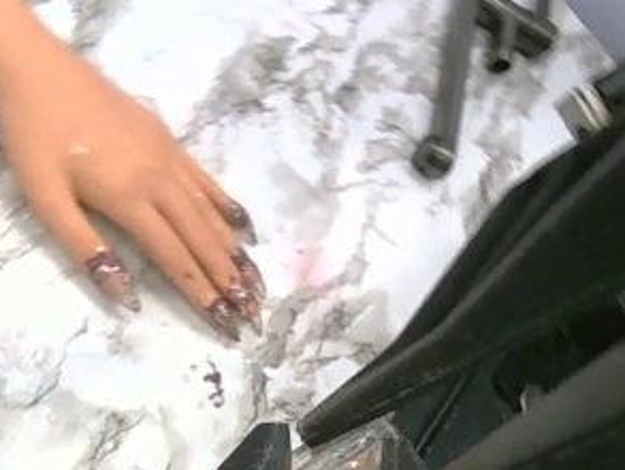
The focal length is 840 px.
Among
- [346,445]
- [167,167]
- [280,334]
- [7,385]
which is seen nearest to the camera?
[346,445]

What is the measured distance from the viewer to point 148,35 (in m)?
0.519

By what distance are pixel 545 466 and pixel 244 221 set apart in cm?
35.4

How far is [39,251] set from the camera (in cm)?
42.6

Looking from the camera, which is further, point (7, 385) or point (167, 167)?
point (167, 167)

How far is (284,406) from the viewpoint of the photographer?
1.495 ft

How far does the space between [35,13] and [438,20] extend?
1.082 feet

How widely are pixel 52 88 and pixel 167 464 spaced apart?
192 millimetres

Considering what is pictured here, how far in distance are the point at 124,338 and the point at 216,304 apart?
0.050 meters

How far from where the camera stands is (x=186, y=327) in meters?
0.447

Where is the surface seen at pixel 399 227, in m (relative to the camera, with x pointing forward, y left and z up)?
(0.555, -0.058, 0.004)

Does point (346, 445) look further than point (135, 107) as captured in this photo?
No

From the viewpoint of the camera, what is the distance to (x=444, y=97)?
611 mm

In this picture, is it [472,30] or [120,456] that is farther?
[472,30]

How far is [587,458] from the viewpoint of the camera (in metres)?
0.136

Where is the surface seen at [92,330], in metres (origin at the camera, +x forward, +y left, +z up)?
(0.421, 0.109, -0.048)

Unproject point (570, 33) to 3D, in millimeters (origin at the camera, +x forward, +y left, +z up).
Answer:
(756, -229, 177)

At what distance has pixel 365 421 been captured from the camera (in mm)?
156

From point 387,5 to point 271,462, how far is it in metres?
0.563

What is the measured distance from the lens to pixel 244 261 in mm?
466

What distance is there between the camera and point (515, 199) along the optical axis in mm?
187

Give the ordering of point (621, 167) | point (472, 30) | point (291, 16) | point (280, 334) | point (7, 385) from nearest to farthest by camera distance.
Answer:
point (621, 167)
point (7, 385)
point (280, 334)
point (291, 16)
point (472, 30)
